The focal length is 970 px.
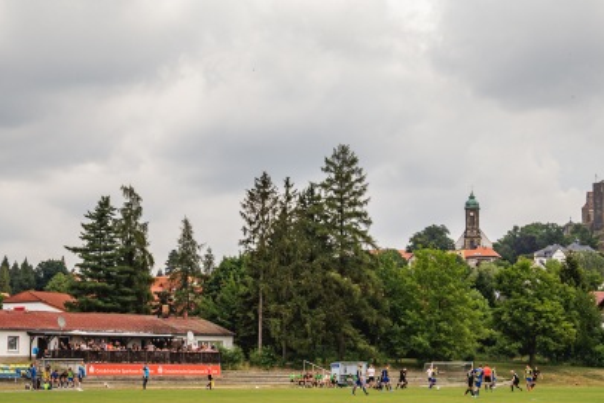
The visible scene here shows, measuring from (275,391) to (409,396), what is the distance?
975 centimetres

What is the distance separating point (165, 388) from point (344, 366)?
19806mm

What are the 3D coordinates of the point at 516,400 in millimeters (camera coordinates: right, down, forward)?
(11516, 10695, 52091)

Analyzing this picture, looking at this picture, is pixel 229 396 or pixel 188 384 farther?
pixel 188 384

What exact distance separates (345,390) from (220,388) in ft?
28.7

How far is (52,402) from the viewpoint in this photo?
147 feet

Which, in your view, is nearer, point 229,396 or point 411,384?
point 229,396

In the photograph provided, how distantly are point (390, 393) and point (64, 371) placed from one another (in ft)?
70.3

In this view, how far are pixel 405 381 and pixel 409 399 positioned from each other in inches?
763

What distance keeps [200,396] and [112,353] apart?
80.0ft

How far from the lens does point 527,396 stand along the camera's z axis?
5871 centimetres

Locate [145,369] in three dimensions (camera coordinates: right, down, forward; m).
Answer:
(-10.50, 11.25, 64.22)

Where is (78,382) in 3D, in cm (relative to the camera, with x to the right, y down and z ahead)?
(-1441, 1169, 6163)

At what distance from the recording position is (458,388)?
71750 mm

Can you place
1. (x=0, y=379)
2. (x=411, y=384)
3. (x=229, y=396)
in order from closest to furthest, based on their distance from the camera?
(x=229, y=396) → (x=0, y=379) → (x=411, y=384)

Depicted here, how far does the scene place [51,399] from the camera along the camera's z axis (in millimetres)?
47849

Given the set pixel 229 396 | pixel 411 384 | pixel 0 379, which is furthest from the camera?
pixel 411 384

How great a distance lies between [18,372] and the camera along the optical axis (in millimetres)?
65575

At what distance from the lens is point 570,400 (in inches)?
2046

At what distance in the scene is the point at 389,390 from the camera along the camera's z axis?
65320 mm

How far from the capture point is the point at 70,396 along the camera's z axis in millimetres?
52176

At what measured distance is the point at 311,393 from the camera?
60616mm
